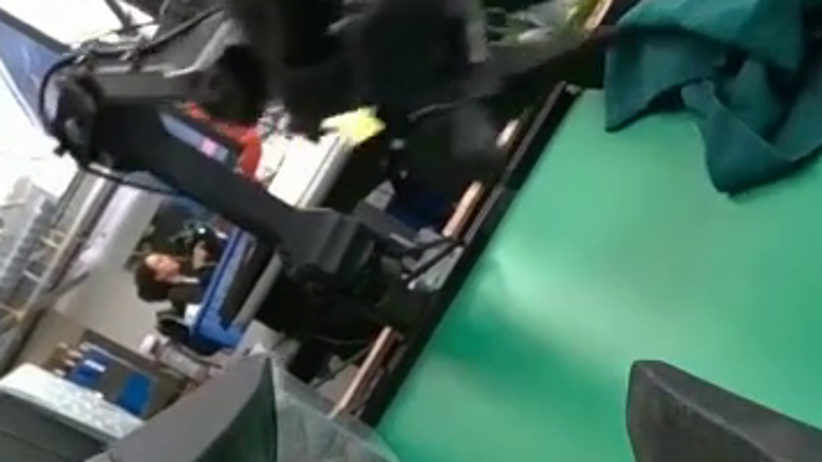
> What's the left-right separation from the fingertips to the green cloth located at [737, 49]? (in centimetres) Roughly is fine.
Right: 19 centimetres.
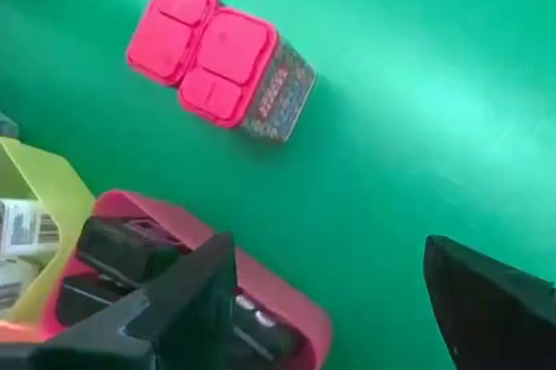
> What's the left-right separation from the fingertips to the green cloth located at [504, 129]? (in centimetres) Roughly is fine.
Right: 12 centimetres.
